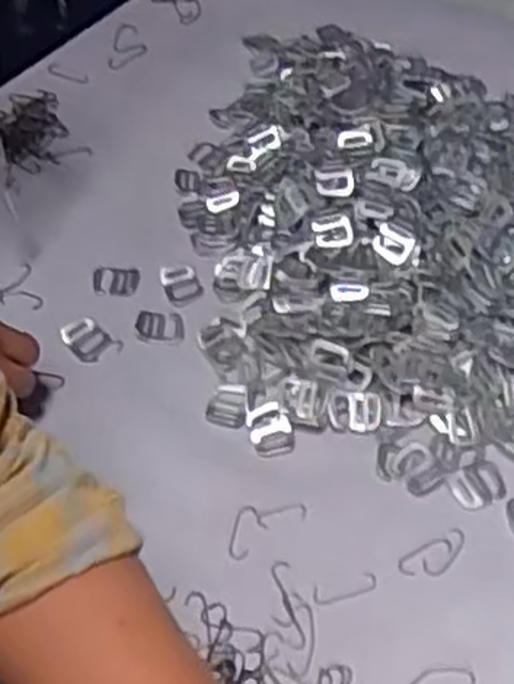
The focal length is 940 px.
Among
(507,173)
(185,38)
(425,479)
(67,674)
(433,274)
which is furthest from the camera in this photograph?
(185,38)

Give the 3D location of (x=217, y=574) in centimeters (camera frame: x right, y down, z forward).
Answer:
(-2.2, 13.1, 52.9)

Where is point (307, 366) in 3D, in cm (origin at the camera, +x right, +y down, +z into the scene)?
(3.2, 1.6, 60.7)

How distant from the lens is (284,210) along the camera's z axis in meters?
0.68

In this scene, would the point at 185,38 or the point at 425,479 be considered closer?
the point at 425,479

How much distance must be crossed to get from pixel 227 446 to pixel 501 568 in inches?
6.90

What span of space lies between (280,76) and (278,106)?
50 mm

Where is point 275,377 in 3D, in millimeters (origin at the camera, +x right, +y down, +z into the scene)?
(12, 23, 607)

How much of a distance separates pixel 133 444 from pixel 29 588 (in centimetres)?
23.6

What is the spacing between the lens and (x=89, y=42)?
2.804 ft

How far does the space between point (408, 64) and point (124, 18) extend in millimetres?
274

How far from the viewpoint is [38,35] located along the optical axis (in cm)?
102.9

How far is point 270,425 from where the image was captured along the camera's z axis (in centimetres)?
59.1

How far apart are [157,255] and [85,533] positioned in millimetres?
352

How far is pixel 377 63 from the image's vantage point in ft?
2.58

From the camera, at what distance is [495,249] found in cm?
66.3

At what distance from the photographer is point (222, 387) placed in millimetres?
609

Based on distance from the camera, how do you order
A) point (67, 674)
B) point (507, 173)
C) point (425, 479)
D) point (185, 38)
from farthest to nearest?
point (185, 38) > point (507, 173) > point (425, 479) > point (67, 674)

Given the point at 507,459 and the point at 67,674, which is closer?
the point at 67,674

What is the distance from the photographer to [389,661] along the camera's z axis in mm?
495

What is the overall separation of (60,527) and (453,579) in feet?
0.84

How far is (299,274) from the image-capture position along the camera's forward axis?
24.88 inches

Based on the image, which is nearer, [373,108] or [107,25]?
[373,108]
